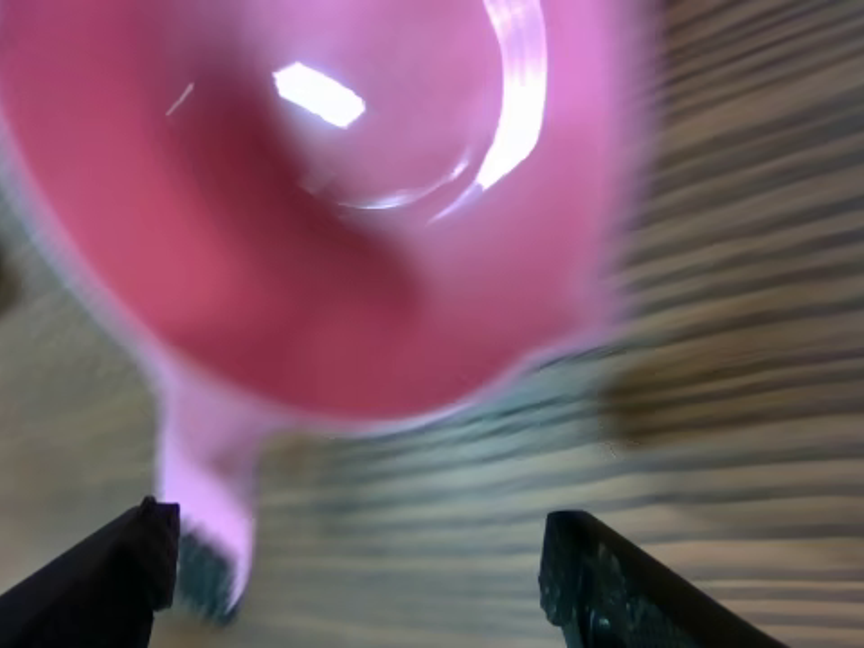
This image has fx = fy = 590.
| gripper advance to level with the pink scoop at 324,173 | 2.2 cm. |
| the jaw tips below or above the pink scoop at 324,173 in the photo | Below. |
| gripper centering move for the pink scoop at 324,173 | Left: 0.6 cm, up: 5.4 cm. |
